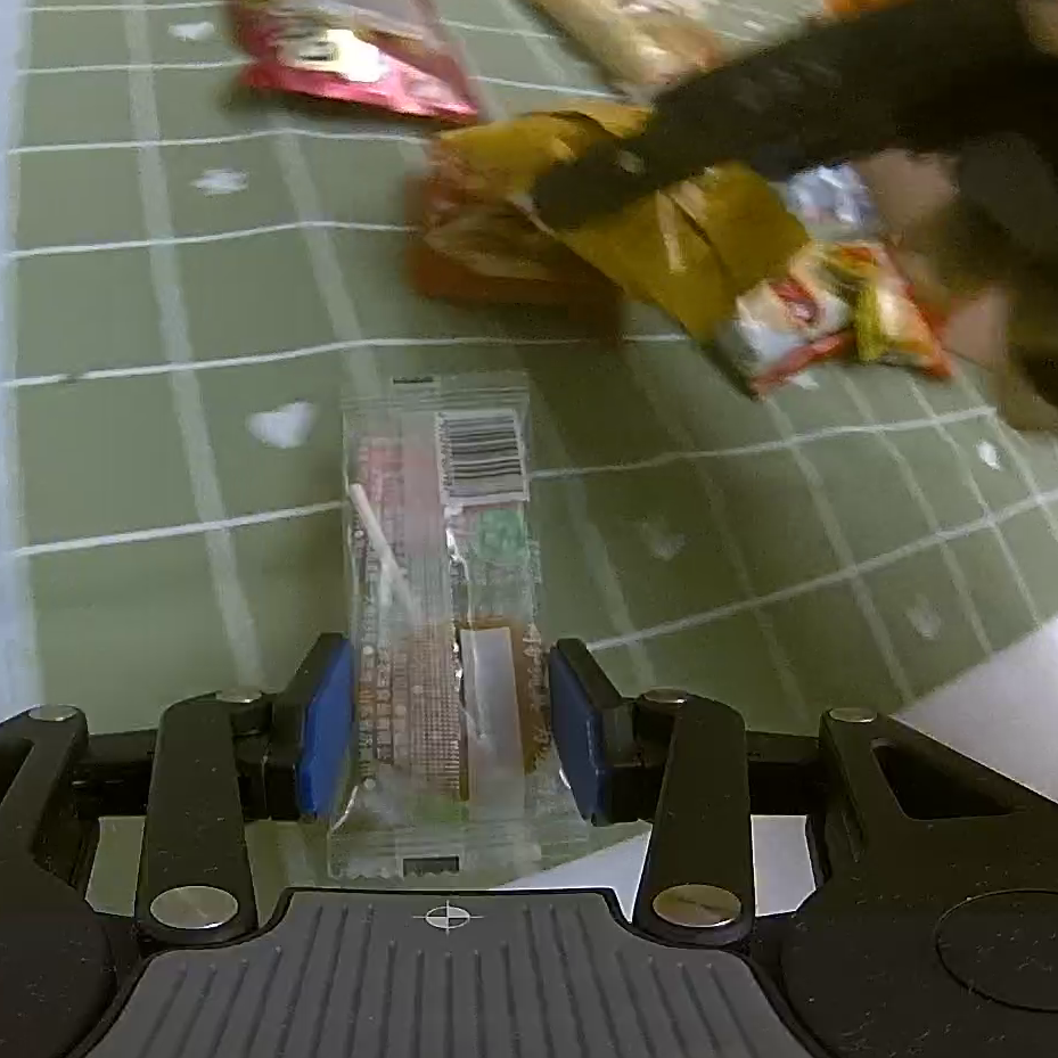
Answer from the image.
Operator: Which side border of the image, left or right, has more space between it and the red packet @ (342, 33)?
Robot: Right.
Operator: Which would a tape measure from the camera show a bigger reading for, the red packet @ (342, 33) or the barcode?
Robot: The red packet.
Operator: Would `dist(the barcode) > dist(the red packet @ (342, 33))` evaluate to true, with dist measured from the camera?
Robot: No.
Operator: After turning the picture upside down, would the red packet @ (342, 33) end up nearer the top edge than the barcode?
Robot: No.
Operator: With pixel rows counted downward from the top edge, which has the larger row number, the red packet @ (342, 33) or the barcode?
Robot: The barcode.
